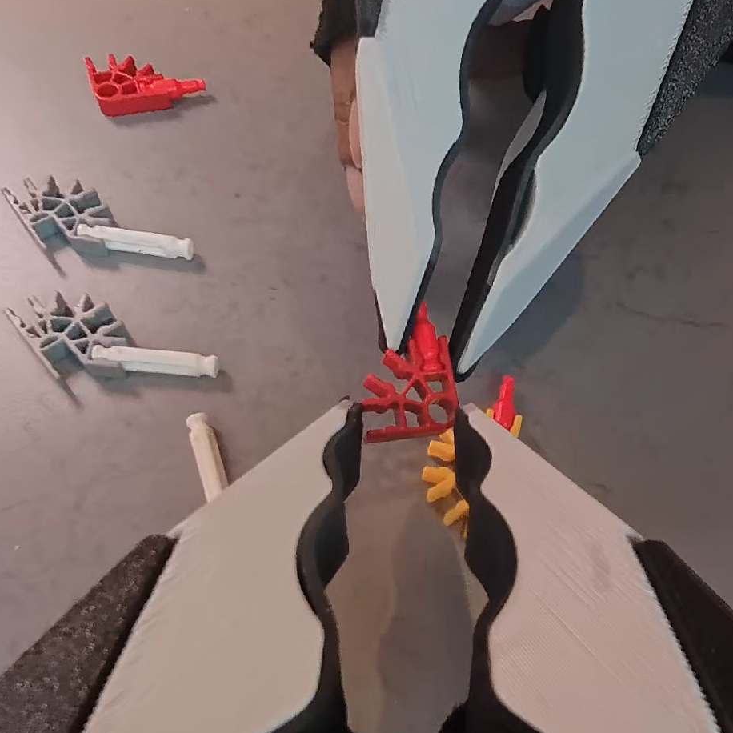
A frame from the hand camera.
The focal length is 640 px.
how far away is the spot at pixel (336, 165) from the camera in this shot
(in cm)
about 24.0 centimeters
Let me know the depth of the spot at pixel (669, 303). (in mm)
about 210 millimeters
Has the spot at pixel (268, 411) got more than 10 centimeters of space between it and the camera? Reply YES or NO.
YES
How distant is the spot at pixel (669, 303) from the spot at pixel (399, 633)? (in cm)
about 13.8 centimeters
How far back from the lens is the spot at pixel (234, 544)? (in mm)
about 93 millimeters
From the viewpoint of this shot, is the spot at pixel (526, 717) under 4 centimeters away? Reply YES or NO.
NO
